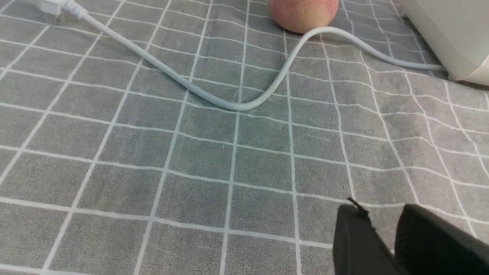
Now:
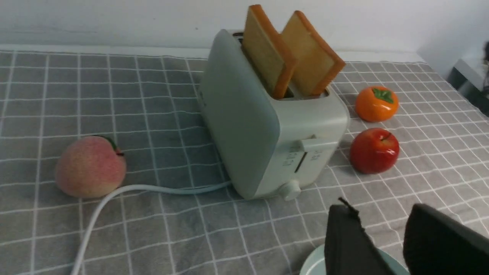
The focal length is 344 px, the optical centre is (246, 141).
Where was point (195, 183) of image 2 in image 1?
[394, 56]
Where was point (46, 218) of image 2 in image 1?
[255, 36]
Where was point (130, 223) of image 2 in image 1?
[332, 61]
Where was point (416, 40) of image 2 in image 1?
out of view
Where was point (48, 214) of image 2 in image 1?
[256, 34]
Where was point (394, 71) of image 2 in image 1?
out of view
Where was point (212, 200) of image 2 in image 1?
[418, 73]
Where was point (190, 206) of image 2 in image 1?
[394, 69]
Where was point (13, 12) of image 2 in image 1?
out of view
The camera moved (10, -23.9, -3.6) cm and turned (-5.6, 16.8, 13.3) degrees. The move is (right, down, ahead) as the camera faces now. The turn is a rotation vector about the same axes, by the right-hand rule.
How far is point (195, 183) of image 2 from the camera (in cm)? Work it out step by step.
Same point in image 1: (394, 56)
Lens distortion: small
Without the rotation = (394, 56) rotated by (5.6, -16.8, -13.3) degrees = (263, 7)
Shift in y = 7 - 183 = -176 px
Pixels from centre = 7 - 141 = -134 px
Depth = (focal length * move down - pixels from centre * move ahead) / shift = (344 * (-23.9) - (-134) * (-3.6)) / (-176) = (-8221.6 - 482.4) / (-176) = -8704 / (-176) = 49.5 cm
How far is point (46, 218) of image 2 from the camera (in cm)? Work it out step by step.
Same point in image 1: (255, 36)
Lens distortion: small
Without the rotation = (255, 36) rotated by (5.6, -16.8, -13.3) degrees = (120, 5)
Shift in y = 5 - 218 = -213 px
Pixels from centre = 5 - 141 = -136 px
Depth = (focal length * move down - pixels from centre * move ahead) / shift = (344 * (-23.9) - (-136) * (-3.6)) / (-213) = (-8221.6 - 489.6) / (-213) = -8711.2 / (-213) = 40.9 cm
